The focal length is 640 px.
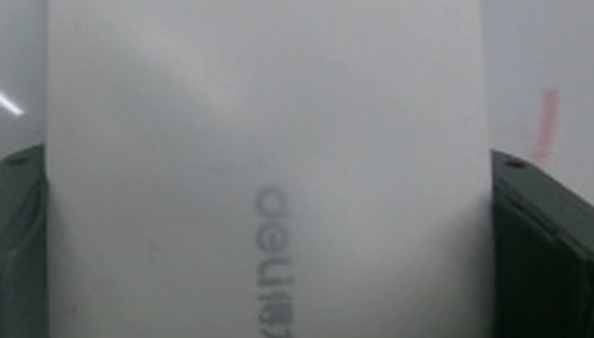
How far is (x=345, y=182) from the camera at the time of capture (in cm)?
8.5

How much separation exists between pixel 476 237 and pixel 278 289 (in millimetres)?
28

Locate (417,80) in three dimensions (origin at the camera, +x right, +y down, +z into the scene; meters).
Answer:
(0.016, -0.012, 0.088)

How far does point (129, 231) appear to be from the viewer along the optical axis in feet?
0.265

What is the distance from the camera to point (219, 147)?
0.082 metres

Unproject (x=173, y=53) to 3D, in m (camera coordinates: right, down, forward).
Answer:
(-0.016, -0.015, 0.082)

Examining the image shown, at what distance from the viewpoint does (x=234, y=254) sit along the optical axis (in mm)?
82

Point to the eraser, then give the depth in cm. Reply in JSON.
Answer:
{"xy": [263, 161], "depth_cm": 8.3}

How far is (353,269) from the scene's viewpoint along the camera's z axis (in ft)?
0.279

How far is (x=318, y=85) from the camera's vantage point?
0.085 metres

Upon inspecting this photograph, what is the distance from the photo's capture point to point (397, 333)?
0.086 meters

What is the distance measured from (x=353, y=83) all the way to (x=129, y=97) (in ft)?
0.098

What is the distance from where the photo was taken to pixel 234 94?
0.272ft

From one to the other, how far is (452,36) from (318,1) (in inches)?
0.74
